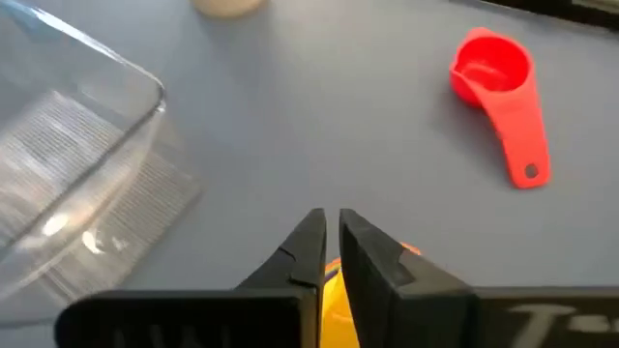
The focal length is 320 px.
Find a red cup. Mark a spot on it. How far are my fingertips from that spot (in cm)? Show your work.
Where the fingertips would meet: pixel (338, 229), depth ≈ 10.9 cm
Red cup: pixel (490, 68), depth ≈ 27.4 cm
Ahead = object depth − fingertip depth = 27.4 − 10.9 = 16.5 cm
Right of the fingertips ≈ 14.8 cm
Down from the fingertips ≈ -11.2 cm
Distance = √(ahead² + right² + down²) = √(16.5² + 14.8² + (-11.2)²) = 24.8 cm
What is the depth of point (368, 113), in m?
0.295
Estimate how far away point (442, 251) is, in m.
0.232
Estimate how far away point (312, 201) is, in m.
0.260
